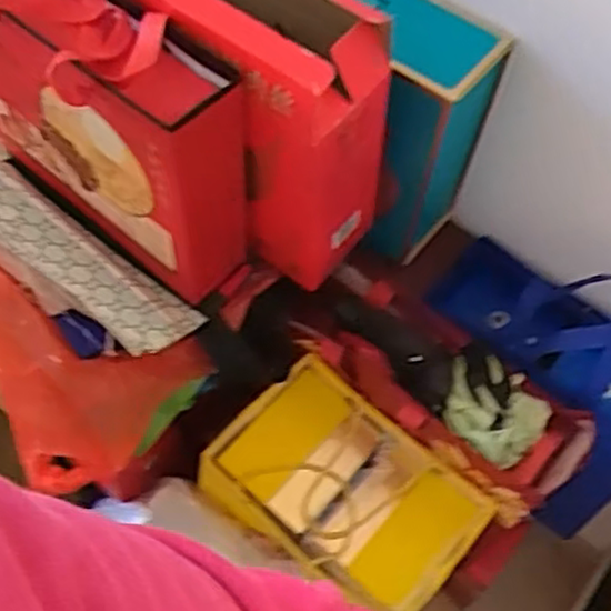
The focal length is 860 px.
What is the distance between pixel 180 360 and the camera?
905mm

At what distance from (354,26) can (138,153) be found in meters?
0.211

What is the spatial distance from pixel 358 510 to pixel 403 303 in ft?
0.788

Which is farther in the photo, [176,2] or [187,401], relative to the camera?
[187,401]

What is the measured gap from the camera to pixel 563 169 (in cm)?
115.4

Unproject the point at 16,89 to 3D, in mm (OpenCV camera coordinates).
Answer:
(-284, -212, 828)

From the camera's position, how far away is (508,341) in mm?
1030

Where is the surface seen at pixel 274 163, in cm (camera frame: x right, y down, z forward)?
(-2.7, -12.6, 76.0)

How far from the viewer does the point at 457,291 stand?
101.0 centimetres

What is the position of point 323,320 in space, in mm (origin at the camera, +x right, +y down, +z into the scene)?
(20, 16, 942)

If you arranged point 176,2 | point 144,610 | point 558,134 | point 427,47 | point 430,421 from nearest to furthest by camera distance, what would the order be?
point 144,610 < point 176,2 < point 427,47 < point 430,421 < point 558,134

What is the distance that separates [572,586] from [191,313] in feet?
2.630

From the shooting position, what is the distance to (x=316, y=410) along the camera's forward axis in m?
0.986

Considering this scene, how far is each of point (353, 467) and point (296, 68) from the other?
474mm

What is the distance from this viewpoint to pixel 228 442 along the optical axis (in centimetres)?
92.7

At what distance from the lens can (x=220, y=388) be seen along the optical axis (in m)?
0.955

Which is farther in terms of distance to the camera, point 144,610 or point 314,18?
point 314,18

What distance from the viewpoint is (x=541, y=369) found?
3.203ft

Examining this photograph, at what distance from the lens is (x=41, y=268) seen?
0.887 metres

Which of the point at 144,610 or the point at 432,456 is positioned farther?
the point at 432,456

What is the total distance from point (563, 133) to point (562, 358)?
32.5 centimetres

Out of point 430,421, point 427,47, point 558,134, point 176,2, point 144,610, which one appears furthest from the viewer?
point 558,134

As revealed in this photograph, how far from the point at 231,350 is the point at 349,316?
0.443ft
